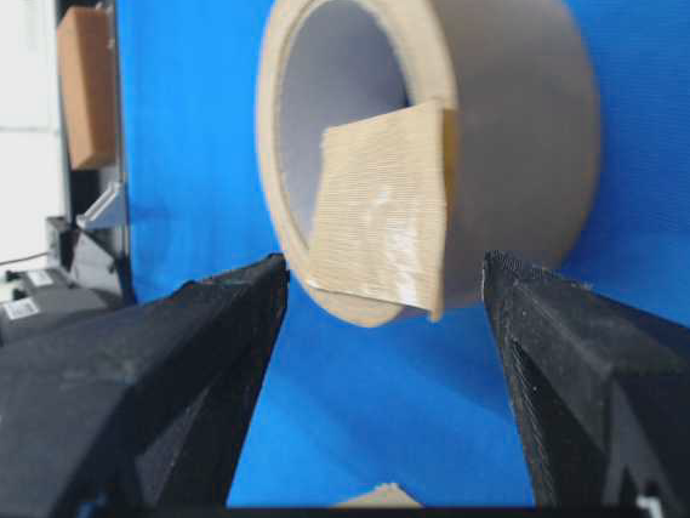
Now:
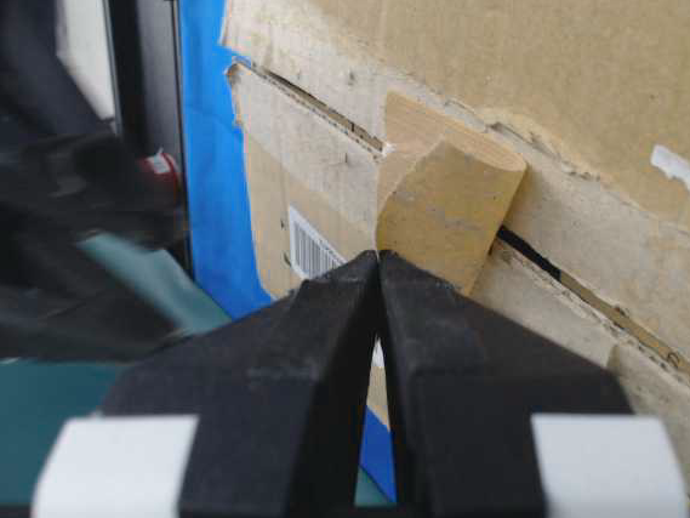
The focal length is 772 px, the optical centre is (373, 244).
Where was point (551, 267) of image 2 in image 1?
out of view
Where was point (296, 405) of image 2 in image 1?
on the gripper
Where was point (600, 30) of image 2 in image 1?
out of view
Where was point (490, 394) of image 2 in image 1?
on the gripper
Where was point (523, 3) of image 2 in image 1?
out of view
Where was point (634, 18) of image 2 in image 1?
out of view
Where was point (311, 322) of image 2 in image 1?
on the gripper
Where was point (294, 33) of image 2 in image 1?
out of view
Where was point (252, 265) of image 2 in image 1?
out of view
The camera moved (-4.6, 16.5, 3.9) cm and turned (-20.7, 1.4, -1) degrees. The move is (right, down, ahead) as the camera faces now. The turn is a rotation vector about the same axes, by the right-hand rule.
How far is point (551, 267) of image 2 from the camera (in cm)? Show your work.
Match in image 1: out of view, so can't triangulate
Depth by eye ≈ 16.9 cm
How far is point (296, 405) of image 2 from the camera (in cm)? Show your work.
Match in image 1: it moves with the camera, so can't triangulate
Depth by eye ≈ 7.2 cm
